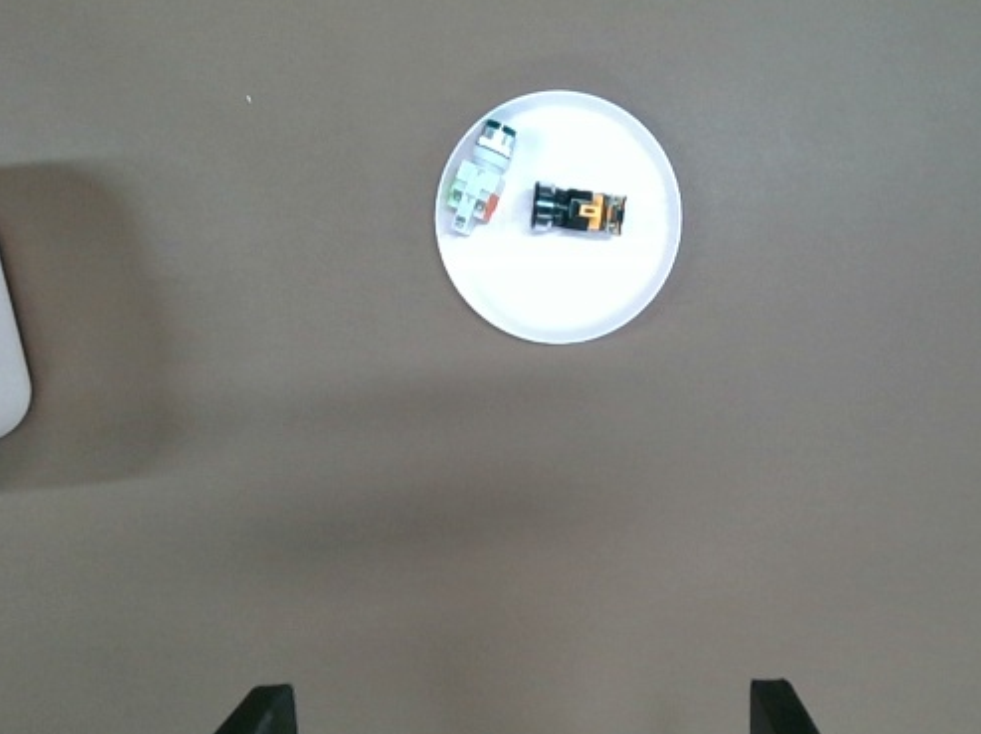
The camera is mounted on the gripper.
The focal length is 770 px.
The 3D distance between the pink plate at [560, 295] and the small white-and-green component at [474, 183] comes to 0.106 m.
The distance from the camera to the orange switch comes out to 0.566 m.
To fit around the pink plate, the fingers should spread 0.185 m.
